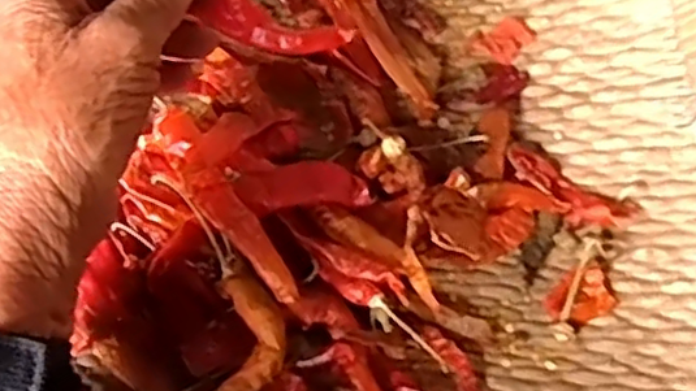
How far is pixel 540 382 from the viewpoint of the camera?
0.357 m

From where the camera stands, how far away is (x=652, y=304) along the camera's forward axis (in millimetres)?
368

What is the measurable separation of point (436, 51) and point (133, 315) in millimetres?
203

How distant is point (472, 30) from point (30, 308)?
0.281 m

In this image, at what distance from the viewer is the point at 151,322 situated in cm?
33.2

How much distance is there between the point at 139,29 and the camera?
24.7cm

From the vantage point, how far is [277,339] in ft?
1.022

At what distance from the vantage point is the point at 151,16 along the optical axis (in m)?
0.256

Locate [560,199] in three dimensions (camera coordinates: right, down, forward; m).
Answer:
(0.093, 0.001, 0.382)

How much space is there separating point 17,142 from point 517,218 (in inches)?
9.23

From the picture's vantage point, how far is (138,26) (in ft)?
0.810

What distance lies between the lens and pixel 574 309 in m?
0.367

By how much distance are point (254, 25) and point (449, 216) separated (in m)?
0.120

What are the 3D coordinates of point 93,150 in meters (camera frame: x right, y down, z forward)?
(-0.075, -0.013, 0.228)

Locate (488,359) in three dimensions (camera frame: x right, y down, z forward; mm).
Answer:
(58, 69, 359)

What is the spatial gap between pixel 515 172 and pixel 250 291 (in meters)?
0.141

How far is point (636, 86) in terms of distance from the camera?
0.390 metres
